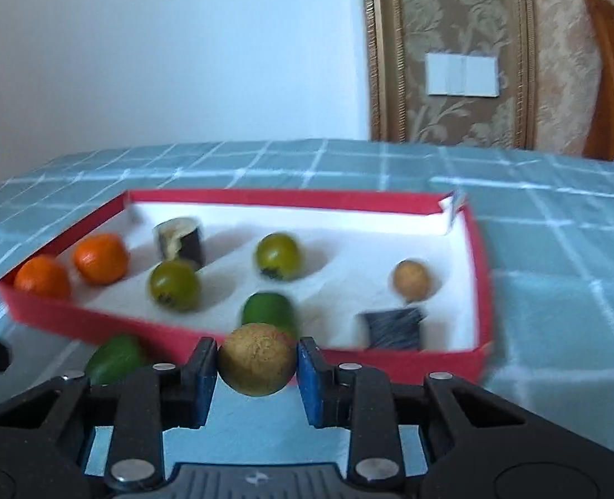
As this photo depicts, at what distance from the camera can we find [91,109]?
0.84 meters

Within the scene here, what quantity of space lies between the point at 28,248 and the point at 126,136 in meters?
0.60

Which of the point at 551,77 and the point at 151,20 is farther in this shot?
the point at 551,77

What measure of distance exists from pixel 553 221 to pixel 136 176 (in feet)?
1.71

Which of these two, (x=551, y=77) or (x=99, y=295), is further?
(x=551, y=77)

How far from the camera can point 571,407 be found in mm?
173

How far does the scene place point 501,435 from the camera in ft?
0.21

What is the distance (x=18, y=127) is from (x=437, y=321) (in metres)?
1.05

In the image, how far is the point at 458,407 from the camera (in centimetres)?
7.5

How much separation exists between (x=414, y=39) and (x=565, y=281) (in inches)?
25.71

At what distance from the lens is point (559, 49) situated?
0.82m

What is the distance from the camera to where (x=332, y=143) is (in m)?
0.61

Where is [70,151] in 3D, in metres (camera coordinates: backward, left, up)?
(-0.876, 0.568, 0.242)

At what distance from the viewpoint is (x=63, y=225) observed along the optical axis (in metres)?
0.41

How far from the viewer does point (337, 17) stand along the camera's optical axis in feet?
2.62

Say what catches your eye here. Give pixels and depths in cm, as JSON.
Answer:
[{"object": "round brownish longan", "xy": [256, 358], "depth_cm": 12.5}, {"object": "loose green fruit", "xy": [115, 358], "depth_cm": 18.5}]

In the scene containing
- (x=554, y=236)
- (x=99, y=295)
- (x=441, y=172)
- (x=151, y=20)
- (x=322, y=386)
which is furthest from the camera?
(x=151, y=20)

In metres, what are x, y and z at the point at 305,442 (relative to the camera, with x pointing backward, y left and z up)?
(-0.173, -0.001, -0.086)
